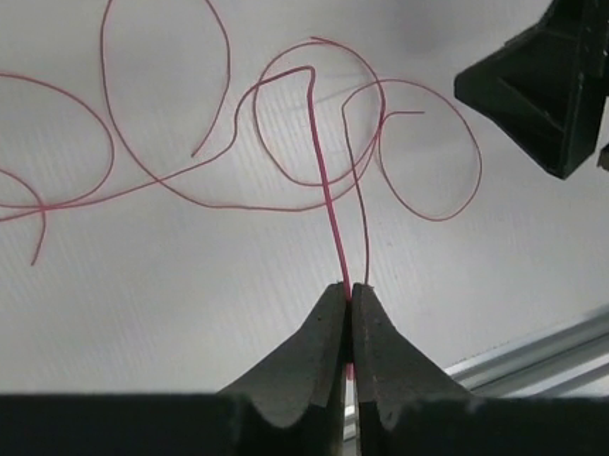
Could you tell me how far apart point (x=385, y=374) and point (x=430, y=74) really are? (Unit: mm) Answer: approx 303 mm
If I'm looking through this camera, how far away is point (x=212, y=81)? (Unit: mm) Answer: Estimated at 329 mm.
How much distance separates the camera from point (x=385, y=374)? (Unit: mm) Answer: Close to 83 mm.
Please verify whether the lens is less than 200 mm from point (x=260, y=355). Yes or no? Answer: No.
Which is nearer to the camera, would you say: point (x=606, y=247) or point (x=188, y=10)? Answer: Point (x=188, y=10), it seems.
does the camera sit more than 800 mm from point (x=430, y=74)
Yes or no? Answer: No.
